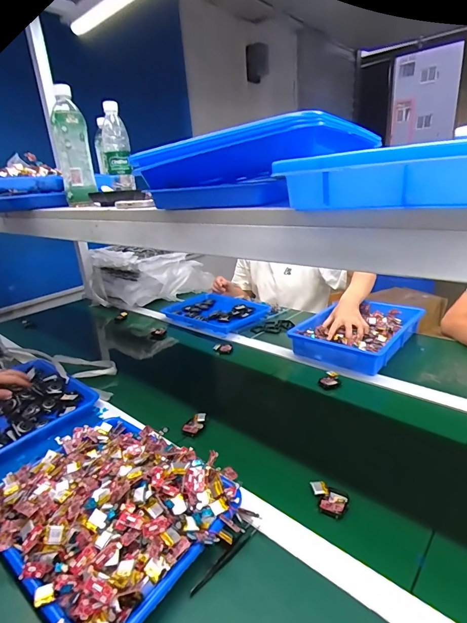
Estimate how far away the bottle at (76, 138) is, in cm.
71.7
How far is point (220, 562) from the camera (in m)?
0.451
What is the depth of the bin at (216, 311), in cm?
127.0
